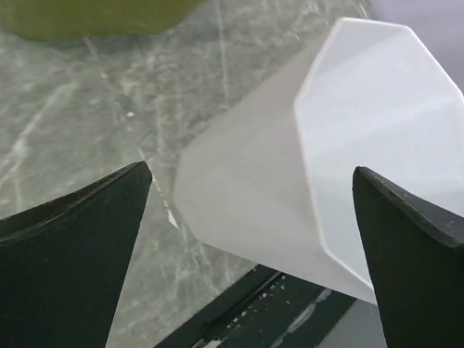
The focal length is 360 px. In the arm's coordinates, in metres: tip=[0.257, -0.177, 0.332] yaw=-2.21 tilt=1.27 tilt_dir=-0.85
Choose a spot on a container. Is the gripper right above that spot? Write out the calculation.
Container: pixel (40, 5)
Spot straight below the gripper: (96, 217)
Gap right in the image ≈ -0.093 m
Gap up in the image ≈ 0.172 m
Image right, in the arm's axes = (cos(yaw), sin(yaw)) = (cos(-2.21), sin(-2.21)) = (-0.597, -0.803)
Image up, in the arm's axes = (-sin(yaw), cos(yaw)) = (0.803, -0.597)
Move = gap right × image right + gap up × image up = -0.093 × (-0.597, -0.803) + 0.172 × (0.803, -0.597) = (0.194, -0.028) m
Target = tip + move = (0.257, -0.177) + (0.194, -0.028) = (0.451, -0.205) m
Distance to move = √(0.194² + (-0.028)²) = 0.196 m
Lined up (within 0.02 m)? 0.196 ≥ 0.02, so no
